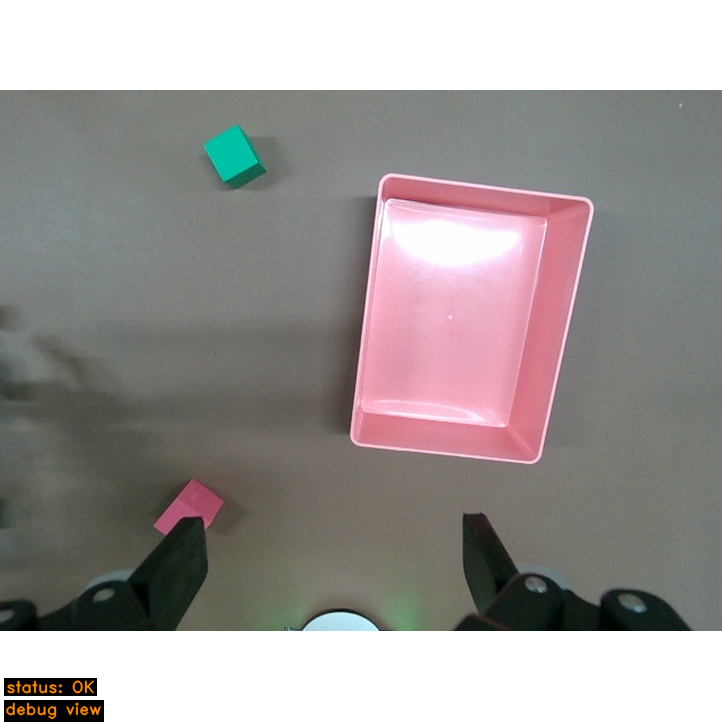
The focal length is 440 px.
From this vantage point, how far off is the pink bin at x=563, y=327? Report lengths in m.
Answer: 0.528 metres
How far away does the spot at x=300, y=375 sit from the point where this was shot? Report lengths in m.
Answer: 0.638 metres
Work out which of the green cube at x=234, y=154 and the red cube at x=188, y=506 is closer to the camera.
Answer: the green cube
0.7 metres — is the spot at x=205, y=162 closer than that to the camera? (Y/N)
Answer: Y
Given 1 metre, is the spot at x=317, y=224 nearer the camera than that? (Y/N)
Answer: Y
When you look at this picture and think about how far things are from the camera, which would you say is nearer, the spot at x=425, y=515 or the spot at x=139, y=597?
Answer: the spot at x=139, y=597
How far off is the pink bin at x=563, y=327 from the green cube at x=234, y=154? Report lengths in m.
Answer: 0.452 metres
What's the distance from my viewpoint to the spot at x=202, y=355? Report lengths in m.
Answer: 0.633 metres
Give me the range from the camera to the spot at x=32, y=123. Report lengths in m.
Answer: 0.564 metres
